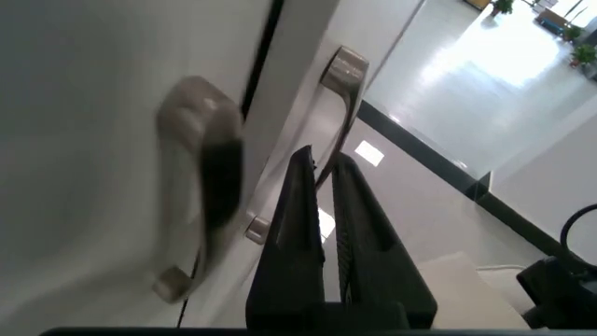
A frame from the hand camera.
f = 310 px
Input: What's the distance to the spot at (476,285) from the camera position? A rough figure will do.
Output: 26 cm.
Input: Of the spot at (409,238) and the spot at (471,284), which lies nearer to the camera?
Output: Pretty sure it's the spot at (471,284).
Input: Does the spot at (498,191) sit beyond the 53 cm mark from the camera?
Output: yes
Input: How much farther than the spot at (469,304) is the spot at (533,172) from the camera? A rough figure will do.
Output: 98 cm.
